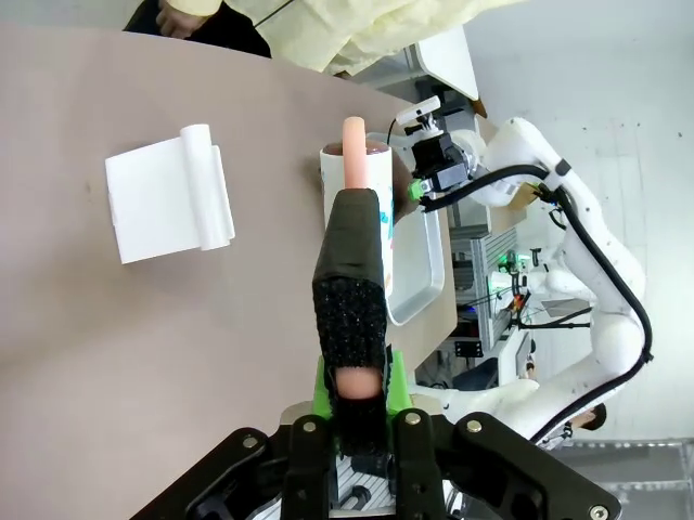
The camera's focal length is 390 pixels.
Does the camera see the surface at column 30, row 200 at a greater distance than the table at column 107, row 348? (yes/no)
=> no
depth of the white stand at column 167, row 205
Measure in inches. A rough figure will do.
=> about 13 in
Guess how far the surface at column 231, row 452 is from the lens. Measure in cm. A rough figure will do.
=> about 9 cm
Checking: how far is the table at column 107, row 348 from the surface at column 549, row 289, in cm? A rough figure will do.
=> about 202 cm
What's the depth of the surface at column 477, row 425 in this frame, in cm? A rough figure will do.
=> about 10 cm
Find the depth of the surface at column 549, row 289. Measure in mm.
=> about 1890 mm
